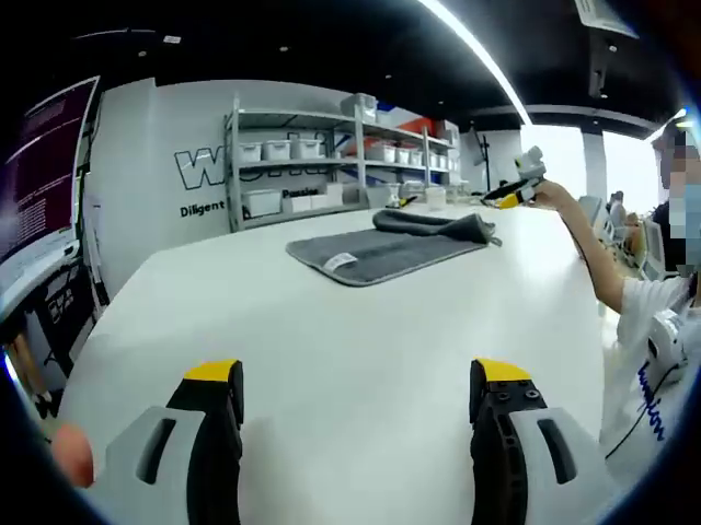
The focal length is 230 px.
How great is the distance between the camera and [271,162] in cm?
203.1

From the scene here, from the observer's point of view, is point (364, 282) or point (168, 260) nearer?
point (364, 282)

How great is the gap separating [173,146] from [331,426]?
289.0cm

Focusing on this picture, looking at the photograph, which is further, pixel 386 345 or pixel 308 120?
pixel 308 120

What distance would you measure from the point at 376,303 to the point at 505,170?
6.364m

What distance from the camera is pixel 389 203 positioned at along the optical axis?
1.481 metres

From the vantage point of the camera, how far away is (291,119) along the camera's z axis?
7.401ft

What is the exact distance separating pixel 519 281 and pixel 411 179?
4.337 m

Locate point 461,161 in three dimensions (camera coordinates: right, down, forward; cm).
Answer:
(286.9, -269.6, 533.8)

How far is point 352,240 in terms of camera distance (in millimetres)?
543

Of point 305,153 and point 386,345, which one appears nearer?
point 386,345

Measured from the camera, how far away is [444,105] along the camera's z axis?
382.8 centimetres

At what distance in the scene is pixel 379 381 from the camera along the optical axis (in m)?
0.153

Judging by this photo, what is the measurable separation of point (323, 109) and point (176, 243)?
2.676 meters

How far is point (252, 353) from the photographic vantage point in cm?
18.4

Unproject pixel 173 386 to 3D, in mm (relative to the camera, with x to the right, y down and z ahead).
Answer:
(-153, 106, 129)

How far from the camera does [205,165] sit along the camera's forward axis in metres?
2.052
